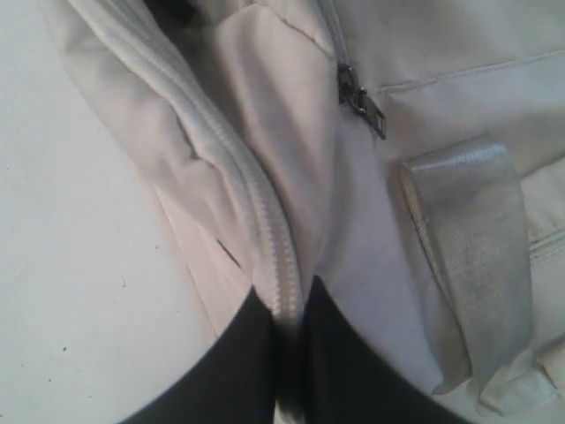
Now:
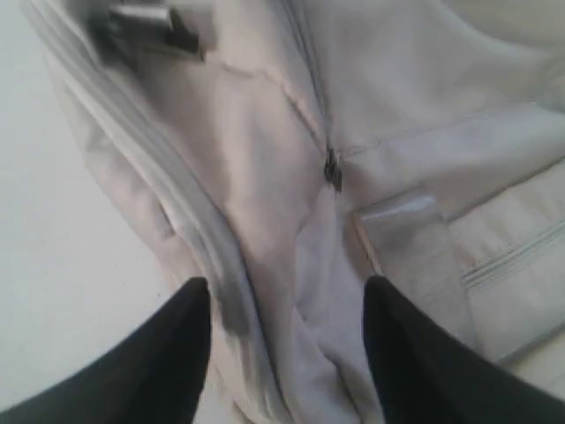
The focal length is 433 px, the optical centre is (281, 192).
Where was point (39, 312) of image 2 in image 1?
[16, 260]
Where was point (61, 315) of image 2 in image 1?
[41, 265]
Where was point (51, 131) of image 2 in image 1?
[38, 58]
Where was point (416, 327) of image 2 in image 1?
on the gripper
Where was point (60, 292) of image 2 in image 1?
[41, 240]
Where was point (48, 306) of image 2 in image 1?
[27, 254]
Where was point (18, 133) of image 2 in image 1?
[0, 58]
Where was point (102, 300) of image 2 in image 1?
[89, 251]
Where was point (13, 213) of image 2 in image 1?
out of view
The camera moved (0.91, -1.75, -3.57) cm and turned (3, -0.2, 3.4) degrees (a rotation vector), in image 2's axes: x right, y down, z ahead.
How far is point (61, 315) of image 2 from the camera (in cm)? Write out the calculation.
Same point in image 1: (41, 265)
Lens distortion: small
With the camera's turn undone = (41, 265) rotated by (-3, 0.2, -3.4) degrees = (46, 303)
Shift in x = 46 - 61 = -15 px
Pixels from centre = 46 - 281 = -235 px
Depth = (focal length * move right - pixels from centre * move ahead) / shift = (433 * 0.91 - (-235) * (-3.57)) / (-15) = (394.03 - 838.95) / (-15) = -444.92 / (-15) = 29.7 cm
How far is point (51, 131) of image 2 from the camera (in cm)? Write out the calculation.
Same point in image 1: (38, 58)
Lens distortion: small
With the camera's turn undone = (38, 58) rotated by (-3, 0.2, -3.4) degrees = (37, 97)
Shift in y = 97 - 131 = -34 px
Pixels from centre = 97 - 192 = -95 px
Depth = (focal length * move down - pixels from centre * move ahead) / shift = (433 * (-1.75) - (-95) * (-3.57)) / (-34) = (-757.75 - 339.15) / (-34) = -1096.9 / (-34) = 32.3 cm
